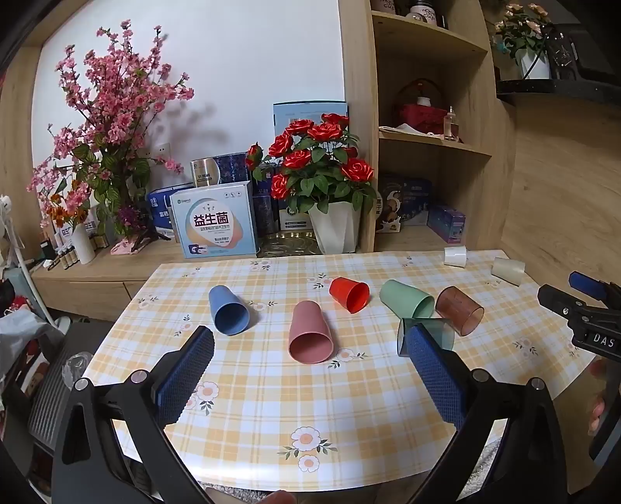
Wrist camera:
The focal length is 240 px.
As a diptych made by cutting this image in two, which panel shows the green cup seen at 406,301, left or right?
right
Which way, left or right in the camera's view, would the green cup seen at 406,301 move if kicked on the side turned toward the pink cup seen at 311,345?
right
